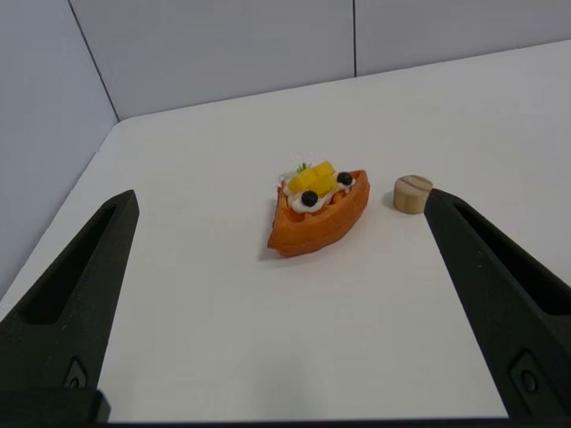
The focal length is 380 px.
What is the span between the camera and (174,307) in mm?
295

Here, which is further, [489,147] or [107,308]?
[489,147]

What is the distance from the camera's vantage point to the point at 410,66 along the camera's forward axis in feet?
2.050

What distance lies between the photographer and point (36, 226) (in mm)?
398

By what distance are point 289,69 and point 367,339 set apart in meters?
0.473

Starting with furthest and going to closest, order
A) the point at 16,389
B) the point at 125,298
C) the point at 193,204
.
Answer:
the point at 193,204
the point at 125,298
the point at 16,389

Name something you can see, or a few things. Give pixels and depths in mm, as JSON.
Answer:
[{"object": "triangle bread", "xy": [319, 213], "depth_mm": 311}]

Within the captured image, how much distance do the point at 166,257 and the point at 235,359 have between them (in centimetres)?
13.1

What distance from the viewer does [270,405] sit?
0.226 metres

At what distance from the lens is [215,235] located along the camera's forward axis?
0.359 meters

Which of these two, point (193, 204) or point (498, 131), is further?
point (498, 131)

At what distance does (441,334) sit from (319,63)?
47.6cm

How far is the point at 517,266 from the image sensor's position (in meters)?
0.092

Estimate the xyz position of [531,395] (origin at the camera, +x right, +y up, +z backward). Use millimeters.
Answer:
(48, -36, -78)

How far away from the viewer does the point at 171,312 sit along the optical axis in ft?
0.956

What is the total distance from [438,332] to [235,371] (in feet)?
0.436

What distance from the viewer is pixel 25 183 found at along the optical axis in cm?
38.9

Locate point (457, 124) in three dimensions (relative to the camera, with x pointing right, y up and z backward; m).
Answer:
(0.198, 0.104, -0.460)
